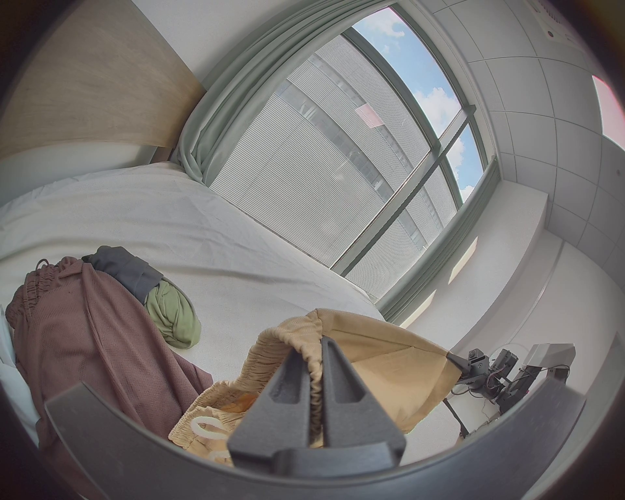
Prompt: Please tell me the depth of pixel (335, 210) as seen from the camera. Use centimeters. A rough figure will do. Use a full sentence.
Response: The depth of pixel (335, 210) is 139 cm.

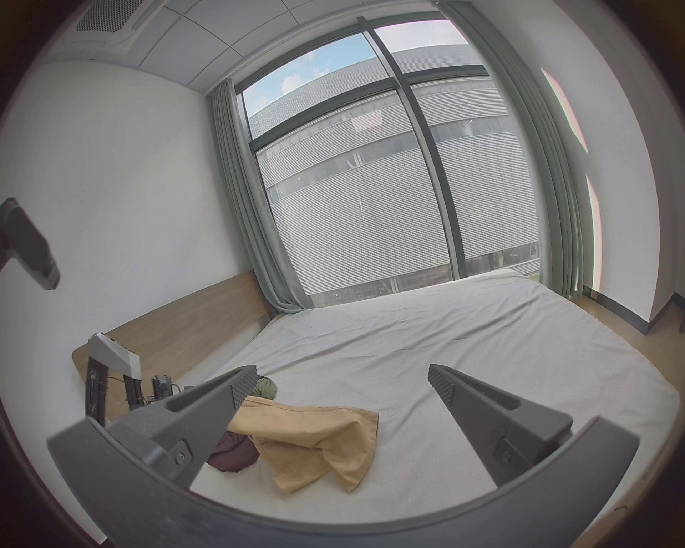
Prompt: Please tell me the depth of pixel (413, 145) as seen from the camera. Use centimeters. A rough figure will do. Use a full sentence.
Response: The depth of pixel (413, 145) is 119 cm.

